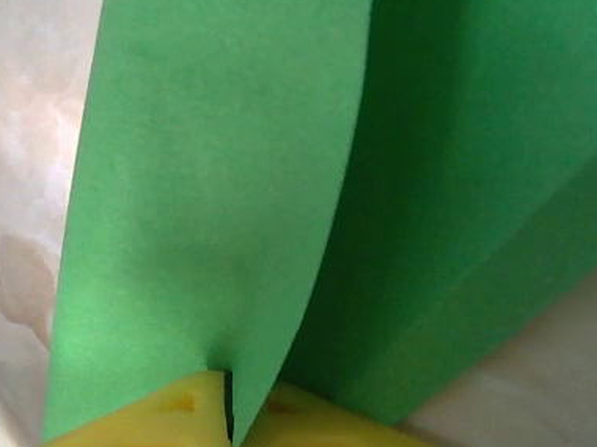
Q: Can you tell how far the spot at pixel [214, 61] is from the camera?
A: About 7.8 centimetres.
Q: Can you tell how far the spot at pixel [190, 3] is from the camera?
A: About 7.7 centimetres.
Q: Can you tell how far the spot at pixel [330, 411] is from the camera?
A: About 7.9 centimetres.
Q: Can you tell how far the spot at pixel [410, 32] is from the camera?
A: About 6.3 centimetres.
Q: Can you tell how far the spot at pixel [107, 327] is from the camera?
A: About 10.1 centimetres.
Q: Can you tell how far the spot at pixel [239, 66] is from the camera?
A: About 7.6 centimetres.
